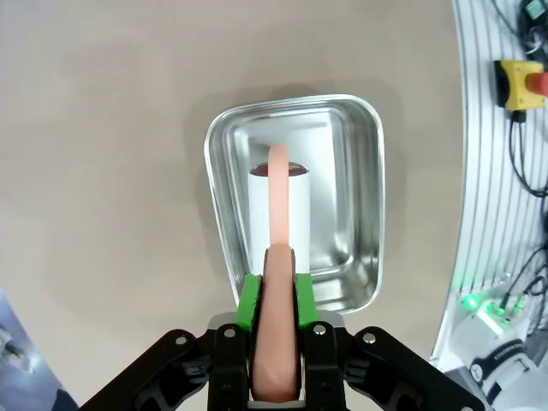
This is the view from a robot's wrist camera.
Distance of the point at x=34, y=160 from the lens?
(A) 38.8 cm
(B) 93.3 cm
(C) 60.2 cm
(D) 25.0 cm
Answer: (D)
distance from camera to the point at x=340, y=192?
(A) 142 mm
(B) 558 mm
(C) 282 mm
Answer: (C)
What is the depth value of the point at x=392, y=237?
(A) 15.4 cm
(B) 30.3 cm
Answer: (B)
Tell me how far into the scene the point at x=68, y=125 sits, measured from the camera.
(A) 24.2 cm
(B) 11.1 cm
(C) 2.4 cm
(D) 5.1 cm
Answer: (A)
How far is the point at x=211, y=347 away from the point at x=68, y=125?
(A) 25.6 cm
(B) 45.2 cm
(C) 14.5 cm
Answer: (A)
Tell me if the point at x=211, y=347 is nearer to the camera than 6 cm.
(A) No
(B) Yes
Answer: (A)
